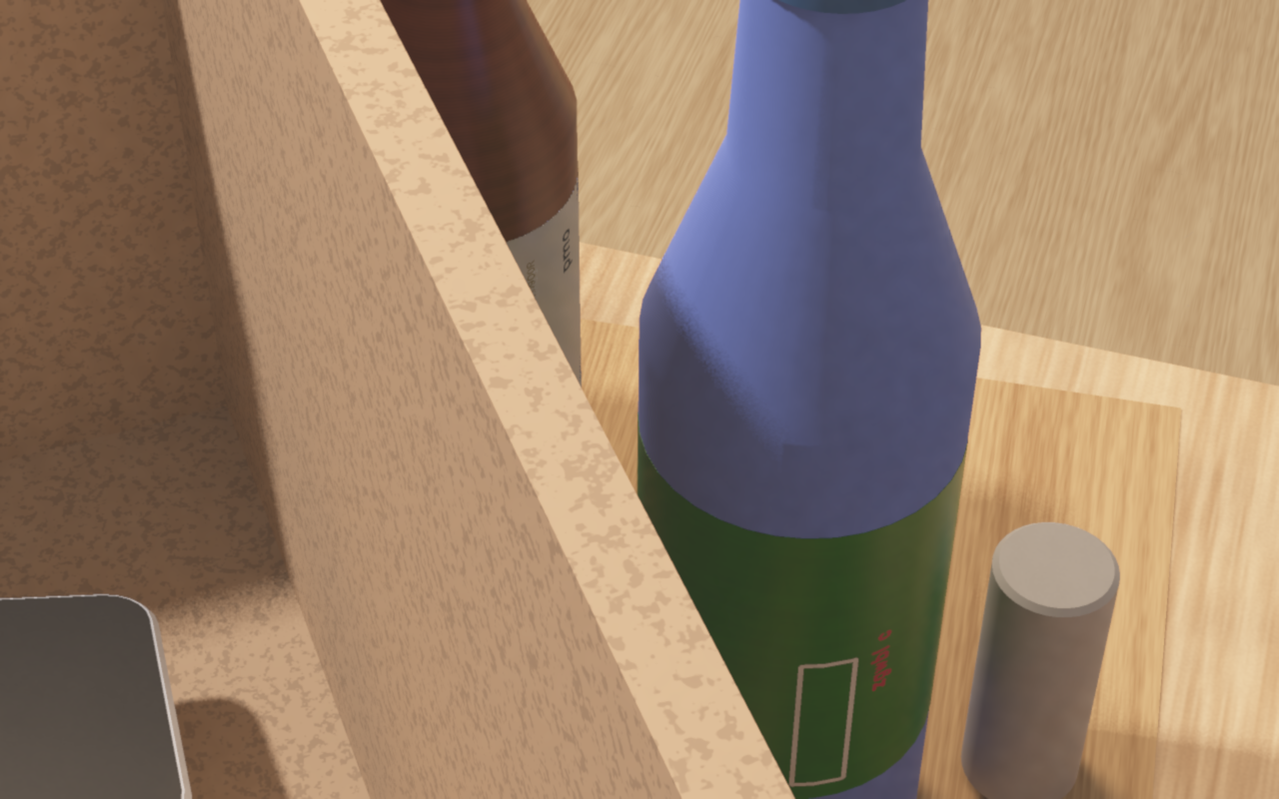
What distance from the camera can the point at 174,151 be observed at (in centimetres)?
54.2

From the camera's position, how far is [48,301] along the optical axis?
1.830 ft

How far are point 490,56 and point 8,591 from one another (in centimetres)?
18.0

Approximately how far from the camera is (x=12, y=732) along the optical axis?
1.540 feet

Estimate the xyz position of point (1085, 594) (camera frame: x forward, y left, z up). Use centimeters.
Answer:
(47.4, -8.8, -3.8)

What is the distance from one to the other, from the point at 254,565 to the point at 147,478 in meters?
0.040

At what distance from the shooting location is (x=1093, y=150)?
1.769m

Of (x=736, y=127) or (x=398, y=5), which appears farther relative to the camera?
(x=398, y=5)

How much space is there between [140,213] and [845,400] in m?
0.217

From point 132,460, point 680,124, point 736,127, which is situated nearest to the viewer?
point 736,127

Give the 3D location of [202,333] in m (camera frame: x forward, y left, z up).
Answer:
(0.581, 0.105, 0.016)

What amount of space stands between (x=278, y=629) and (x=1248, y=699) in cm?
21.9

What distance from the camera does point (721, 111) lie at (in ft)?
5.906

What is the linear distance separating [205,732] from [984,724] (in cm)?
16.9

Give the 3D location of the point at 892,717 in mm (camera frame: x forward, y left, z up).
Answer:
(462, -49, -61)

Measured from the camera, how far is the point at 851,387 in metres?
0.397

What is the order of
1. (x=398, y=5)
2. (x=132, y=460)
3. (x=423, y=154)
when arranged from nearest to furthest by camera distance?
(x=423, y=154)
(x=398, y=5)
(x=132, y=460)

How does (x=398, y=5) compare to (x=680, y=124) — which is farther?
(x=680, y=124)

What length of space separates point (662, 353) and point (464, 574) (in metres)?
0.085

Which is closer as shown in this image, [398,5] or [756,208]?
[756,208]

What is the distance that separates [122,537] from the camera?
1.862 feet

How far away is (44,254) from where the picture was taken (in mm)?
548

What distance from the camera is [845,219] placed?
0.384 meters
